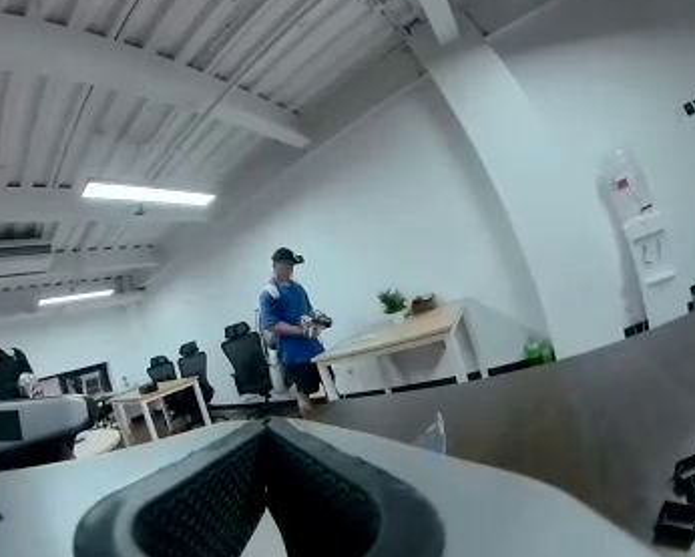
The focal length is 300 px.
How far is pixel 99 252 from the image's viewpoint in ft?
11.861

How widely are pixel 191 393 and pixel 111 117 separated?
3445mm

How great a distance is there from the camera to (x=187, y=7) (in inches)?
50.88

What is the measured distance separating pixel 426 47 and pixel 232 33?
161.8 centimetres

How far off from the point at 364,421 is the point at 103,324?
572.8cm

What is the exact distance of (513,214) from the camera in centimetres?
220.4

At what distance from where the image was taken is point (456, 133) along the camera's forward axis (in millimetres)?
2483

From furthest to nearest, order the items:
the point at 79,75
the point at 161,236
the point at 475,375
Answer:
1. the point at 161,236
2. the point at 475,375
3. the point at 79,75

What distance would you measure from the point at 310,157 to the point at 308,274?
4.154ft

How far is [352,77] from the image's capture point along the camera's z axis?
2715 millimetres

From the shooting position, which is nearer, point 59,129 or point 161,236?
point 59,129

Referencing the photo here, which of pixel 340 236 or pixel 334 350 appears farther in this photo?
pixel 340 236

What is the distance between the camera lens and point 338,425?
2.761 ft

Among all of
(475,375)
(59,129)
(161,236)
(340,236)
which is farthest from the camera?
(161,236)

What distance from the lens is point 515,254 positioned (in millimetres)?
2426

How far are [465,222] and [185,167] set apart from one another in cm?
290.4

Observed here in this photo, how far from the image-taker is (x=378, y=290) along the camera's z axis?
9.784 ft

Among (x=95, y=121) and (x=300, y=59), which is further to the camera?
(x=300, y=59)

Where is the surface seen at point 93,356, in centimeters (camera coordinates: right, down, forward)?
(-439.6, 147.7, 405.4)

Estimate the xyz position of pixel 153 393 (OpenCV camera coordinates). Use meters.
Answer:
(-2.075, 1.316, 2.774)

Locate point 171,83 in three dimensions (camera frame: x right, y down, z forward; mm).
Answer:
(-1079, -1297, 1529)

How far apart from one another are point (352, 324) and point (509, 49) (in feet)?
9.517

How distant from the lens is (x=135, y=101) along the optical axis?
174.5 centimetres
